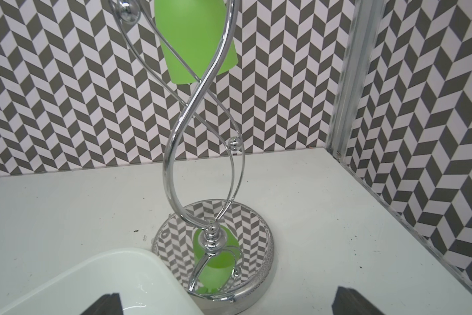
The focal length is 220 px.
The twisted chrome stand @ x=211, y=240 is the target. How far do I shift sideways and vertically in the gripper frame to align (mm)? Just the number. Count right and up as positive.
-5, -84
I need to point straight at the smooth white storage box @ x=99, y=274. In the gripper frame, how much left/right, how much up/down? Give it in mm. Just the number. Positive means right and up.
-99, -69
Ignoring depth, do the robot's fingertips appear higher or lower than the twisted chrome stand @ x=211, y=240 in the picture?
lower
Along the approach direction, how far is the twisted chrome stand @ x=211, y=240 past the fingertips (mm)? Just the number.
124
